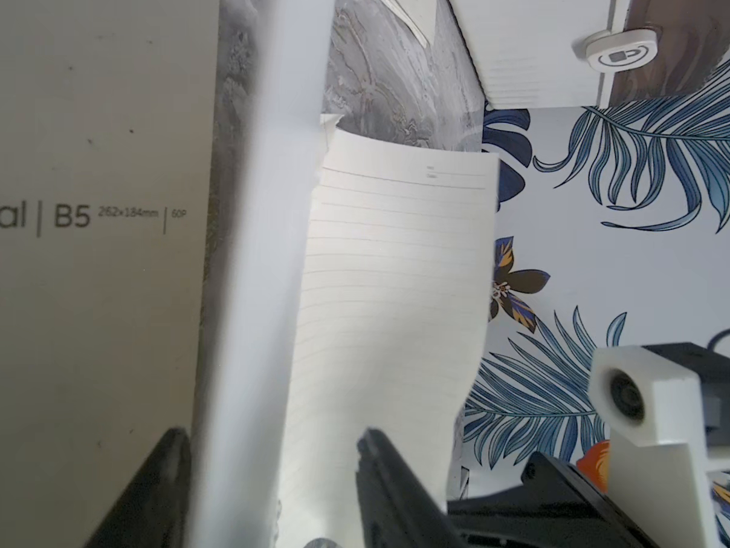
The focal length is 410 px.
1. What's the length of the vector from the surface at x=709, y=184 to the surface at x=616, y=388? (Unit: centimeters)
about 47.6 centimeters
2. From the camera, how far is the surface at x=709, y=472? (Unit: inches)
about 8.6 inches
